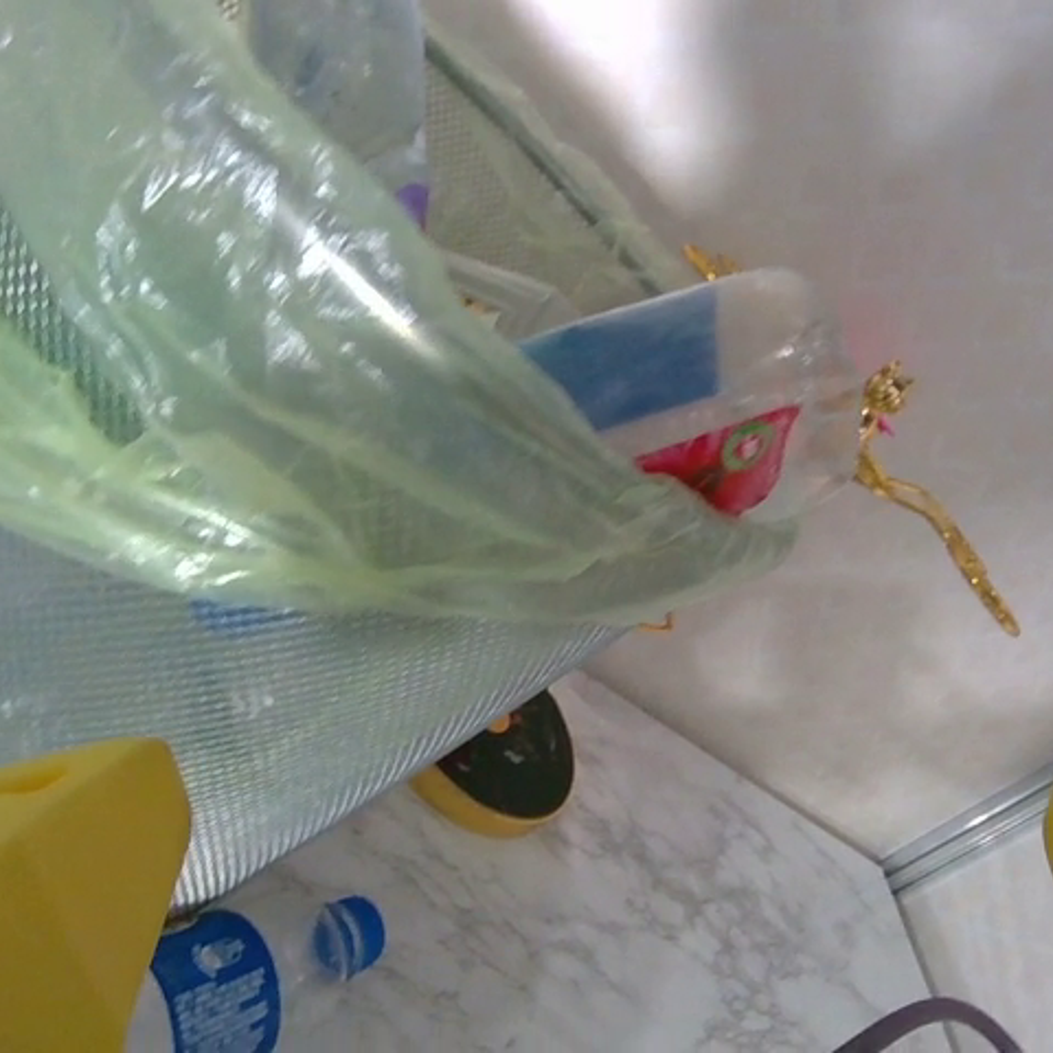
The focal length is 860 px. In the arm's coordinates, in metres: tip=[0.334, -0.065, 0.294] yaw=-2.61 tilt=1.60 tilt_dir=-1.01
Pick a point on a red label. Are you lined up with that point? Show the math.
Red label: pixel (725, 466)
Spot straight below the gripper: below the picture
Offset right in the picture ≈ 0.023 m
Offset up in the picture ≈ 0.110 m
Picture right, in the arm's axes = (cos(yaw), sin(yaw)) = (cos(-2.61), sin(-2.61)) = (-0.862, -0.507)
Picture up, in the arm's axes = (-sin(yaw), cos(yaw)) = (0.507, -0.862)
Move = offset right · picture right + offset up · picture up = 0.023 · (-0.862, -0.507) + 0.110 · (0.507, -0.862) = (0.036, -0.106) m
New position = tip + move = (0.334, -0.065) + (0.036, -0.106) = (0.370, -0.171) m
Length of the move = √(0.036² + (-0.106)²) = 0.112 m
Lined up (within 0.02 m)? 0.112 ≥ 0.02, so no
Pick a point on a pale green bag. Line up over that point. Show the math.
Pale green bag: pixel (238, 439)
Spot straight below the gripper: below the picture
Offset right in the picture ≈ -0.056 m
Offset up in the picture ≈ 0.066 m
Picture right, in the arm's axes = (cos(yaw), sin(yaw)) = (cos(-2.61), sin(-2.61)) = (-0.862, -0.507)
Picture up, in the arm's axes = (-sin(yaw), cos(yaw)) = (0.507, -0.862)
Move = offset right · picture right + offset up · picture up = -0.056 · (-0.862, -0.507) + 0.066 · (0.507, -0.862) = (0.082, -0.029) m
New position = tip + move = (0.334, -0.065) + (0.082, -0.029) = (0.416, -0.094) m
Length of the move = √(0.082² + (-0.029)²) = 0.087 m
Lined up already (within 0.02 m)? 0.087 ≥ 0.02, so no
